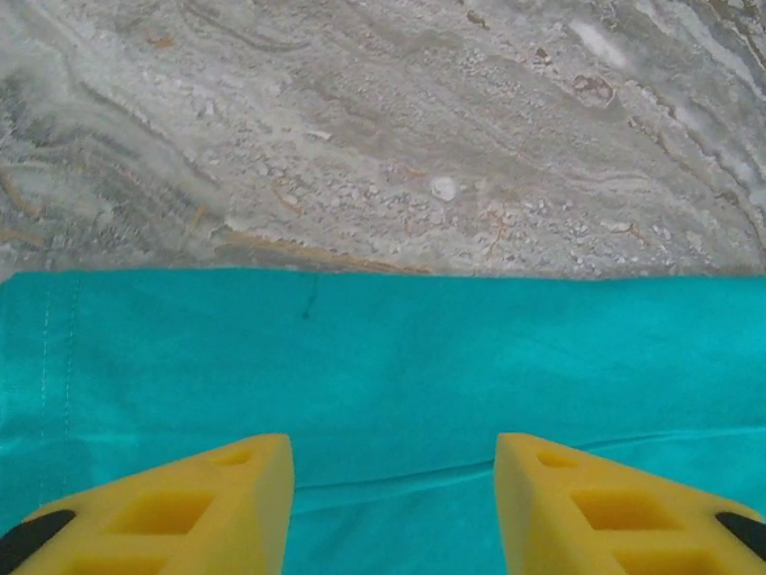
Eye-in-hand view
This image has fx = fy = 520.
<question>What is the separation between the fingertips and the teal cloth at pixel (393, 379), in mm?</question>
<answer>91 mm</answer>
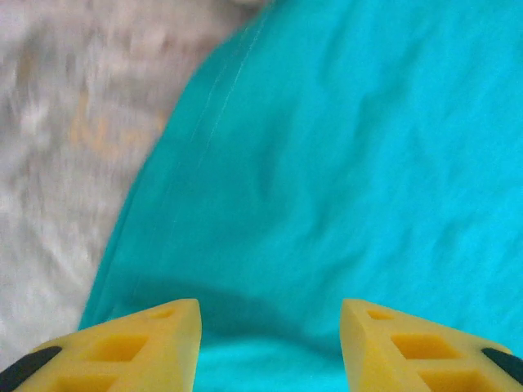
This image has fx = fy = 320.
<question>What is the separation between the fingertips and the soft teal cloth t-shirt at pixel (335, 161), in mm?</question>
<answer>76 mm</answer>
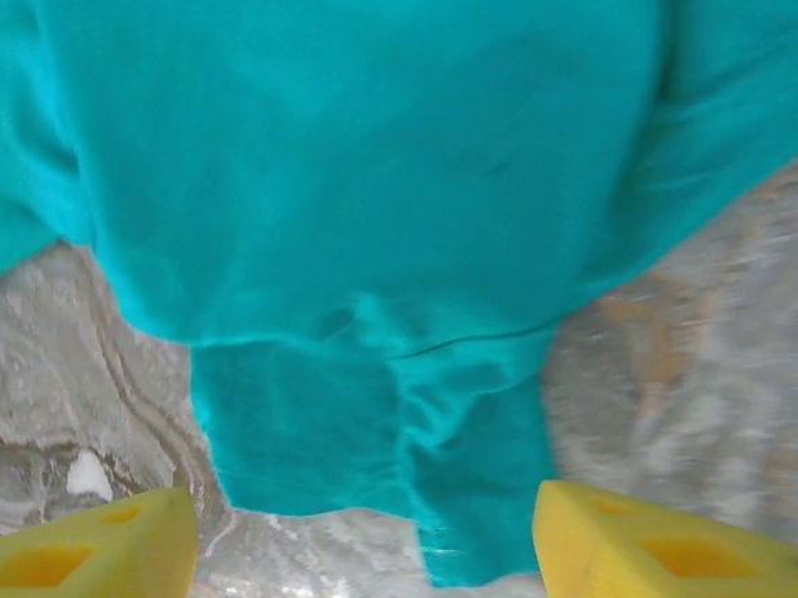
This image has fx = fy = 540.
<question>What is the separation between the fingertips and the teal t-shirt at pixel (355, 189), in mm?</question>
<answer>85 mm</answer>
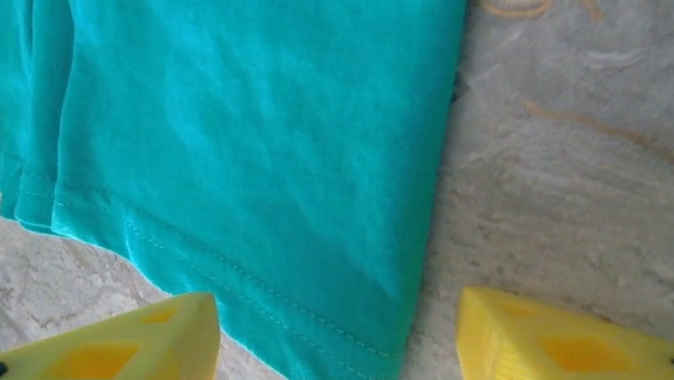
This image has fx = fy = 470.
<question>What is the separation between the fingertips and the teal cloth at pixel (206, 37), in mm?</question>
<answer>75 mm</answer>
